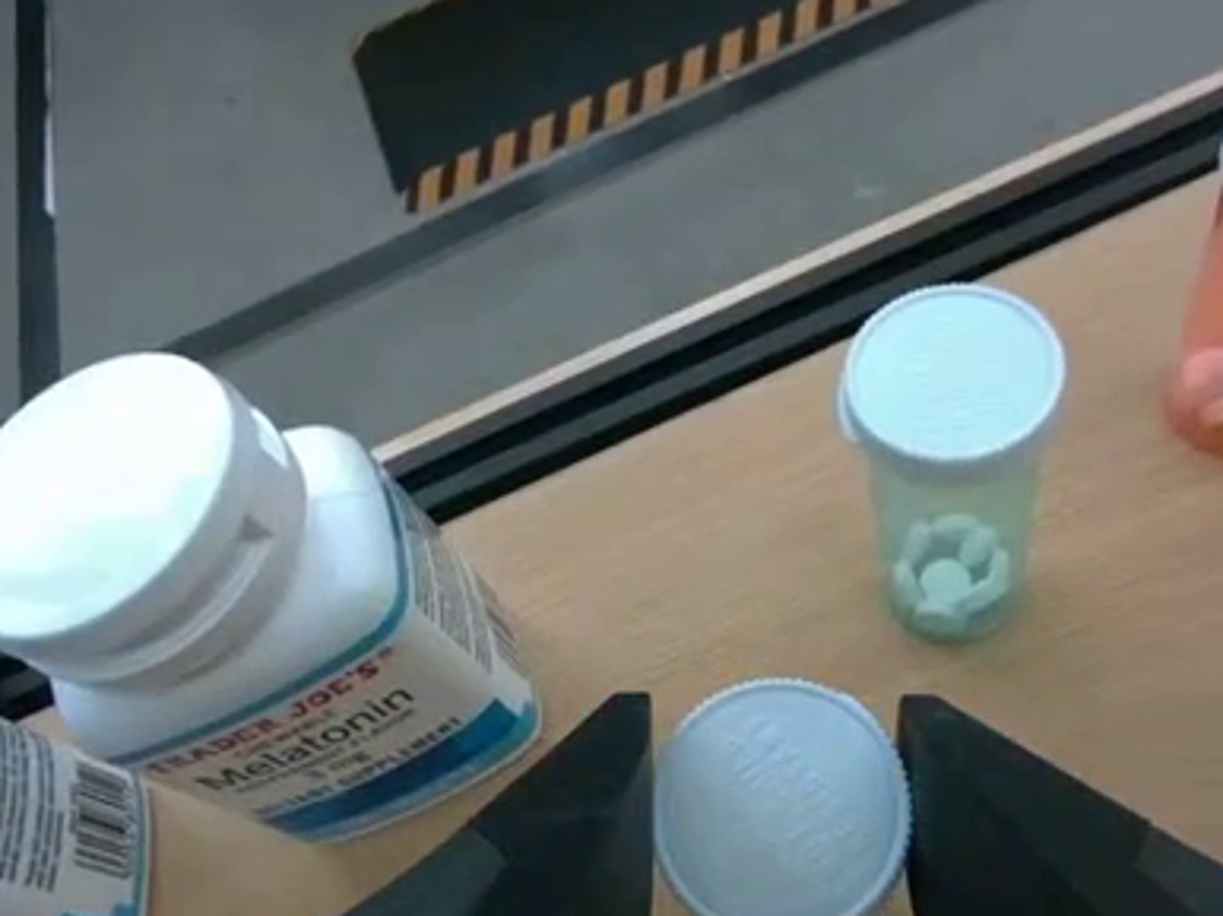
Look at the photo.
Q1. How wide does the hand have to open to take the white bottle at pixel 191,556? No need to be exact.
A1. Approximately 51 mm

